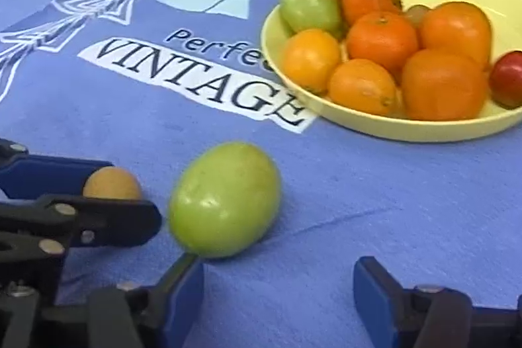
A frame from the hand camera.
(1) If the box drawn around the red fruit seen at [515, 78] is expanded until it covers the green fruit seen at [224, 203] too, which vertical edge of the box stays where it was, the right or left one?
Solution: Right.
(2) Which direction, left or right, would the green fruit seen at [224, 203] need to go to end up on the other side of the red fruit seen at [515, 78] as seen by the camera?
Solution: Right.
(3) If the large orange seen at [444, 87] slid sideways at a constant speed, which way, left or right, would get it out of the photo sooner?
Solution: Right.
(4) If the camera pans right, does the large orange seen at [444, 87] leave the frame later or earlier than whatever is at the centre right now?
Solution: Later.
